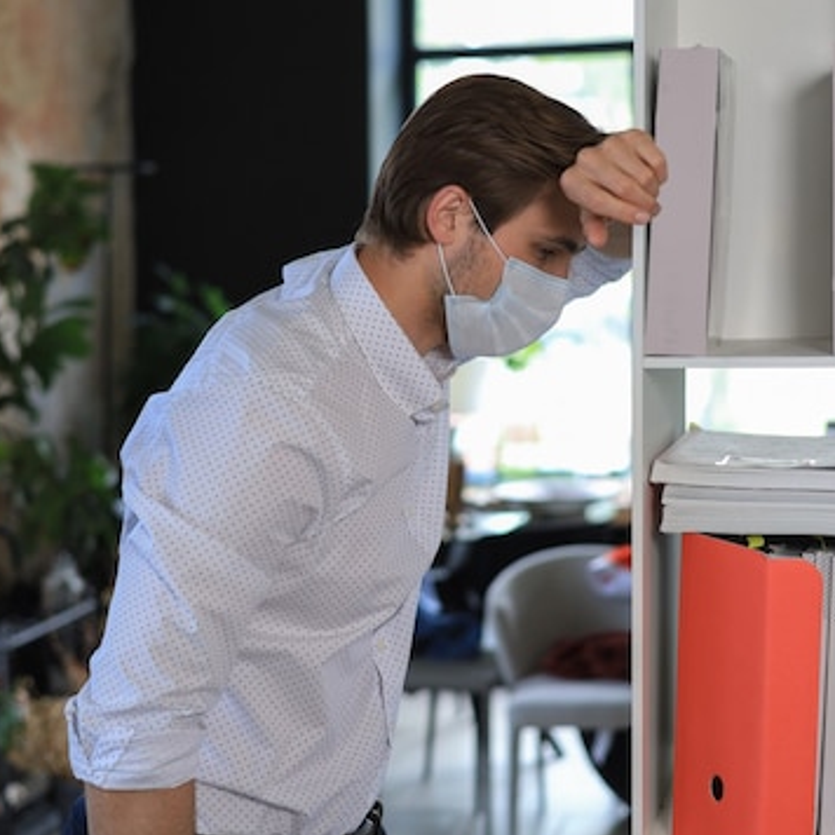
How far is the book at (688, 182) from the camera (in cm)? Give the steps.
Edges: (695, 46), (680, 356)
Actual span ≈ 33.7 cm
Apparent span = √((695 - 680)² + (356 - 46)²) = 310 px
Focal length ≈ 2050 px
Depth = focal length · actual span / apparent span = 2050 · 33.7 / 310 = 222.9 cm
